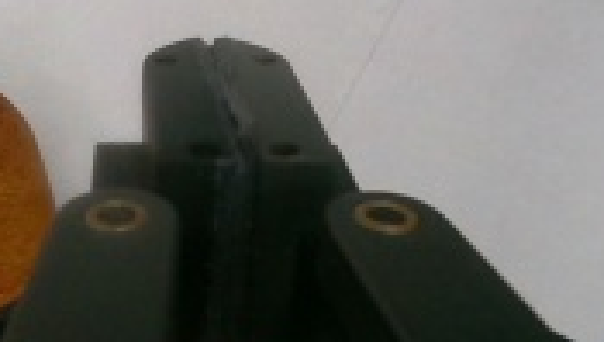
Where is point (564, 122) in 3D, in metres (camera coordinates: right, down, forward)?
(0.063, -0.012, 0.202)

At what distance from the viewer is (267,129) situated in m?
0.092

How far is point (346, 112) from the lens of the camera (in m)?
0.182

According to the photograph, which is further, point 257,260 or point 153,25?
point 153,25

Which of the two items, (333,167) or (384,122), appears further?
(384,122)

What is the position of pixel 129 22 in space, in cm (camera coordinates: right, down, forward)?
(-4.0, -3.5, 17.0)

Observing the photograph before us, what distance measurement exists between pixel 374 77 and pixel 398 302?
0.400ft

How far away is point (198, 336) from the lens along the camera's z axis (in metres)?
0.090

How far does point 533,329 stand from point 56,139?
0.379 feet

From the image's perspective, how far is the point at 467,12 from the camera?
0.664ft

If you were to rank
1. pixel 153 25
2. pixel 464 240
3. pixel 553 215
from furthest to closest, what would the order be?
pixel 553 215, pixel 153 25, pixel 464 240

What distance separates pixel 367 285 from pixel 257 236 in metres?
0.018

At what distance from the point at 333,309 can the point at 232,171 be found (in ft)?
0.063

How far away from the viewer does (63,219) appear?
0.255ft

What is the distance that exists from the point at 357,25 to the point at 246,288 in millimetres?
113

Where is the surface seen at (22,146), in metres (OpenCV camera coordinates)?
(-0.048, -0.004, 0.122)

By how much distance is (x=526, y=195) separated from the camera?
19.2 cm

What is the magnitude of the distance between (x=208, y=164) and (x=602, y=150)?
0.144 meters

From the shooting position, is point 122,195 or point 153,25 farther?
point 153,25

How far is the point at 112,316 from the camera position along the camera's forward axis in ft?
0.211

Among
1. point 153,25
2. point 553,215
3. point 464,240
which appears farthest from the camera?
point 553,215

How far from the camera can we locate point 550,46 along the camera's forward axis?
0.681ft

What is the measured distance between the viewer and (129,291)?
6.8 cm
